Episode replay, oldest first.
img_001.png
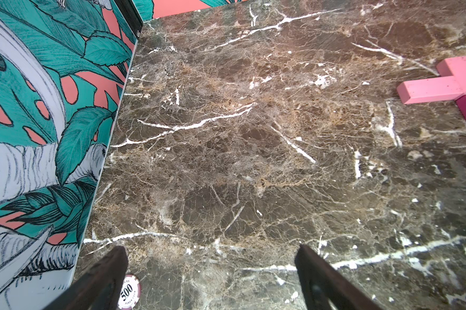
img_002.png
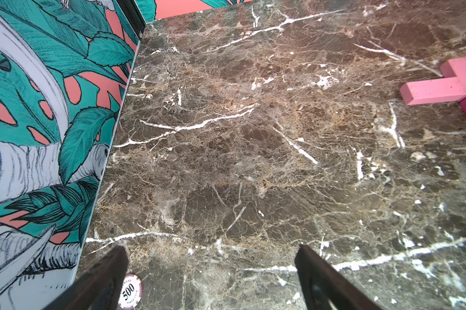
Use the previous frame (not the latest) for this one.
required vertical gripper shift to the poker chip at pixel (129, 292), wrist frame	Down by 19 cm
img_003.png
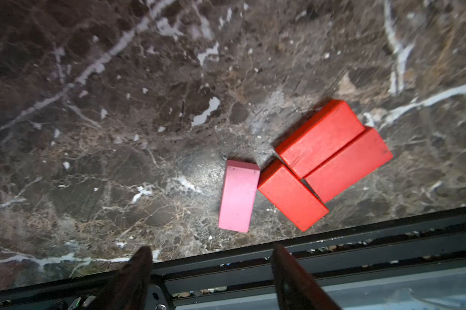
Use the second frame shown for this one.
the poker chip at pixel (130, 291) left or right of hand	Left
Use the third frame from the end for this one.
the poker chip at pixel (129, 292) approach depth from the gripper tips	8 cm
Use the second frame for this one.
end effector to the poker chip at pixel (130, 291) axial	8 cm
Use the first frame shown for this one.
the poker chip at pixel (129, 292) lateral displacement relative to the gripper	Left by 11 cm
